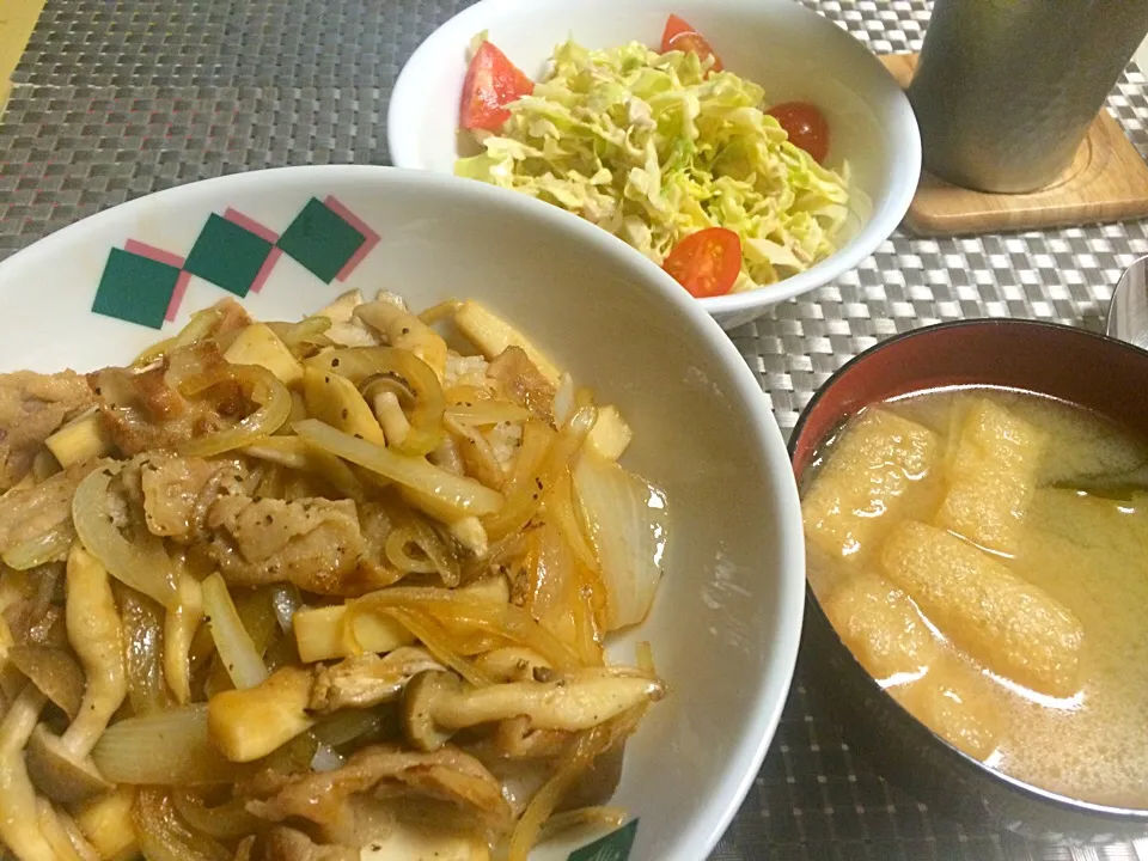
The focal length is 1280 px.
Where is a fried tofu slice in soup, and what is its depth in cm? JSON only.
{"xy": [987, 608], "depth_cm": 28.5}
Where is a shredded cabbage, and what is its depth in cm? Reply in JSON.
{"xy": [666, 159], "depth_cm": 39.9}
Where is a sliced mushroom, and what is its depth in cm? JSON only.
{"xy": [518, 698], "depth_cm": 23.7}
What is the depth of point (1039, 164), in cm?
41.1
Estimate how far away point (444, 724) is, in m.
0.237
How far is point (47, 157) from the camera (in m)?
0.417
